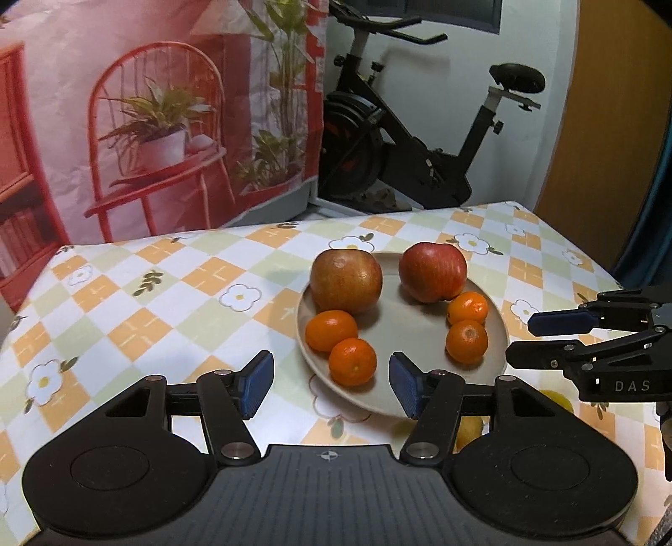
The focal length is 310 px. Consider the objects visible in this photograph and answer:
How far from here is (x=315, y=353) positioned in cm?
24.6

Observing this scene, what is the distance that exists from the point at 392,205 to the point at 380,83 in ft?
2.029

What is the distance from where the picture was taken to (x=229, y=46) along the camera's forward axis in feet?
2.153

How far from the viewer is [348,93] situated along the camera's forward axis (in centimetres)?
113.4

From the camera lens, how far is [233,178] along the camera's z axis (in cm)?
92.0

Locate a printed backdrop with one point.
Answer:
(160,118)

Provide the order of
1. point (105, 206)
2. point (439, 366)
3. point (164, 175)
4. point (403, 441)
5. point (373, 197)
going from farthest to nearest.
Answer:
point (373, 197) → point (164, 175) → point (105, 206) → point (439, 366) → point (403, 441)

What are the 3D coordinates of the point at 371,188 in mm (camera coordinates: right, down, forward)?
(186, -429, 1370)

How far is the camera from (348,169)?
1.325 meters

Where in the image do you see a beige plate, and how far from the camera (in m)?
(381, 395), 0.229 m

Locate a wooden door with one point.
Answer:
(609, 126)

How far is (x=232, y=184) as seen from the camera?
92.4 cm

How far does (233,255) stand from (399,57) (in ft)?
4.450

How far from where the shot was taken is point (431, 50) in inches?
41.71

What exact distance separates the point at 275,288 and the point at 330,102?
1.139 m

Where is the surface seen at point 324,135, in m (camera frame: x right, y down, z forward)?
(-0.022, -0.649, 1.278)

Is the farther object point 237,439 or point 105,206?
point 105,206

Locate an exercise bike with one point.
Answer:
[420, 139]

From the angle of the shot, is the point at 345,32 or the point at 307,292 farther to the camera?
the point at 345,32

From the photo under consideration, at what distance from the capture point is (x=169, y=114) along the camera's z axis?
62.3 centimetres

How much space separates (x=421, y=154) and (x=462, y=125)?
0.461 m
